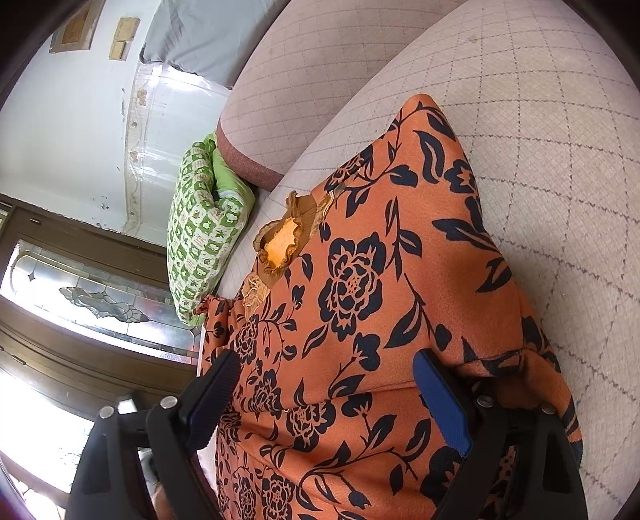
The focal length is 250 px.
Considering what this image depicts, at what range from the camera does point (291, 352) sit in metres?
0.203

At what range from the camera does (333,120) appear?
1.156 feet

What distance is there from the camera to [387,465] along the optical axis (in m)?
0.097

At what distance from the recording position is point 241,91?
378 millimetres

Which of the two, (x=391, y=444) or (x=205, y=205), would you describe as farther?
(x=205, y=205)

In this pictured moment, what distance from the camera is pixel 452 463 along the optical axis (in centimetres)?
7.4

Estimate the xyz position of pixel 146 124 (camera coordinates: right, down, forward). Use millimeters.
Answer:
(-621, -542, 563)

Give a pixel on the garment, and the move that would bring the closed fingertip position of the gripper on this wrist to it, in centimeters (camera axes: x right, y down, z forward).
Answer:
(360, 280), offset (2.2, -3.6, 2.5)

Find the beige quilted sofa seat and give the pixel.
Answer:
(540, 140)

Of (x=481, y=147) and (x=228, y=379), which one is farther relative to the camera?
(x=481, y=147)

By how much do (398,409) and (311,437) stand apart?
0.265ft

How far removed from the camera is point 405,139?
0.449 ft

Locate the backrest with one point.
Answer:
[320,80]

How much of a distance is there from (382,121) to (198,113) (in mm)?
713

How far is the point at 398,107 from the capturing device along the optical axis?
19.8 centimetres

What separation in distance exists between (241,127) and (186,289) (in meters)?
0.463

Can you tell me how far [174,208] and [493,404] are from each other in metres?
0.736

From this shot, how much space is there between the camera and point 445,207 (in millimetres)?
108

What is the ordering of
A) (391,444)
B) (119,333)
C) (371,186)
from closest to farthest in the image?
(391,444), (371,186), (119,333)

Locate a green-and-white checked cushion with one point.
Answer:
(199,240)

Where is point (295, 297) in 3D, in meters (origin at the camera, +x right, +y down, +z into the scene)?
(-0.026, 0.016, 0.220)
